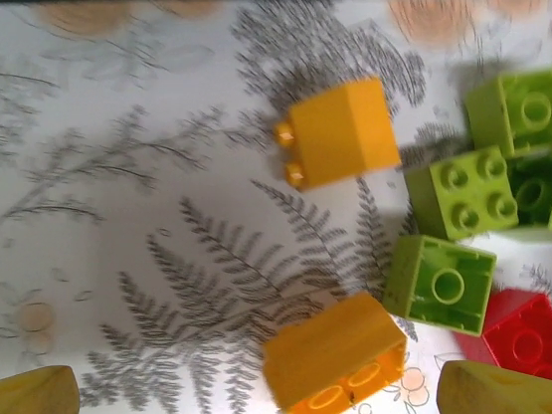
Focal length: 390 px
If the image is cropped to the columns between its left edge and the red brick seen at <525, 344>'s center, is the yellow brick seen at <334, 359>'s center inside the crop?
yes
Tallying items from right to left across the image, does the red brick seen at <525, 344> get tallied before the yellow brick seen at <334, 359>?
yes
